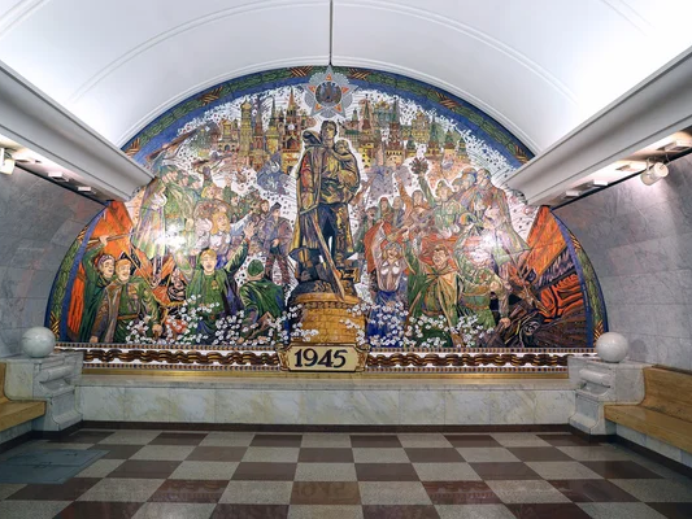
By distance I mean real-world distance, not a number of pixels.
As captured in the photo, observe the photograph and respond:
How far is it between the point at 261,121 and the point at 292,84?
2.51 ft

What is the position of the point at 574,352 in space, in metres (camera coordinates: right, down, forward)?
(3.27, 1.33, 7.19)

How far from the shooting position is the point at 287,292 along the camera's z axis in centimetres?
711

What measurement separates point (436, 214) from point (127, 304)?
4.63m

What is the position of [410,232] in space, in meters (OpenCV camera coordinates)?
(0.94, -0.39, 7.27)

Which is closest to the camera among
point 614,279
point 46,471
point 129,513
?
point 129,513

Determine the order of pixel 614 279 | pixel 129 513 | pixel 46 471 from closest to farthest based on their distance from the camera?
pixel 129 513 < pixel 46 471 < pixel 614 279

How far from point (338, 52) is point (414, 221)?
278cm

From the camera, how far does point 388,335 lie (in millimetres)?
7096

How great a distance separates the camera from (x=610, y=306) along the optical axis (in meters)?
7.10

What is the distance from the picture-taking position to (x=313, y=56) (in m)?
7.52

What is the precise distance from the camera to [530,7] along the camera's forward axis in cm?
555

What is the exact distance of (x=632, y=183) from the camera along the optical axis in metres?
5.63

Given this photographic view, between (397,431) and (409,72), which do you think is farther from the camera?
(409,72)

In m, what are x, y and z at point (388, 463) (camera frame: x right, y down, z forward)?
(0.44, 2.09, 5.09)

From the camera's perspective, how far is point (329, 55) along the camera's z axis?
296 inches

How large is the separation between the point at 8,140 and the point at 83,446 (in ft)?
10.8

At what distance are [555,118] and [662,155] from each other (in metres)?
2.02

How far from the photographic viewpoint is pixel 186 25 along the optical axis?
20.6 ft

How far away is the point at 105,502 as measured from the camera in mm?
3926

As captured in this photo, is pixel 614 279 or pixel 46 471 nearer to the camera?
pixel 46 471

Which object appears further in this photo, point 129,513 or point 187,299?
point 187,299

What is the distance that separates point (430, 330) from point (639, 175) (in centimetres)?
323
